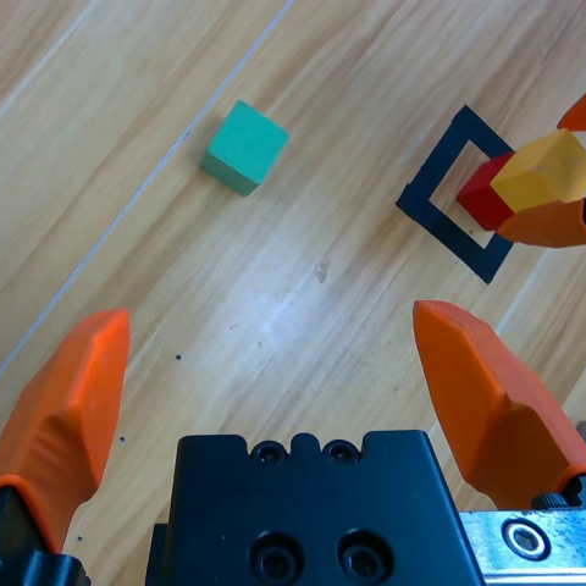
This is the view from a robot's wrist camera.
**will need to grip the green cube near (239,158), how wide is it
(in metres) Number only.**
0.039

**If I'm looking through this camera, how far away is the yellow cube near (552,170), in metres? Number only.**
0.303

